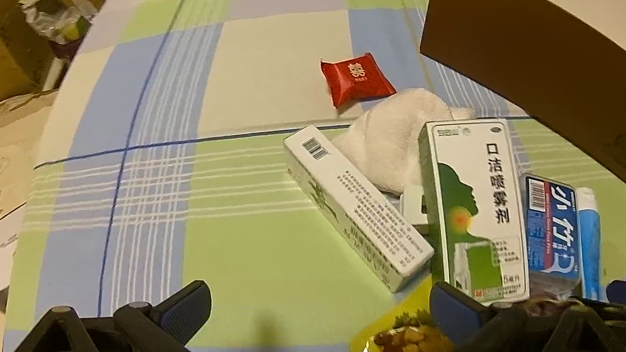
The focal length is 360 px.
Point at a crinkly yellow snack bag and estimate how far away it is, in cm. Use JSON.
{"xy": [402, 345], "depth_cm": 20.1}
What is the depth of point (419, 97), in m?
0.24
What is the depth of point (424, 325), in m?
0.21
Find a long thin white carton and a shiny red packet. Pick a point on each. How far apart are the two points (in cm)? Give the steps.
Long thin white carton: at (359, 207), depth ≈ 21.8 cm
Shiny red packet: at (357, 80), depth ≈ 28.7 cm
Difference in the image plane ≈ 10.5 cm
Depth difference = 28.7 − 21.8 = 6.9 cm
Straight-line distance = √(difference in the image plane² + depth difference²) = √(10.5² + 6.9²) = 12.6 cm
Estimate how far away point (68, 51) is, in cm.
76.5
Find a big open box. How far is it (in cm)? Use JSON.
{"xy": [545, 54], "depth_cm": 23.9}
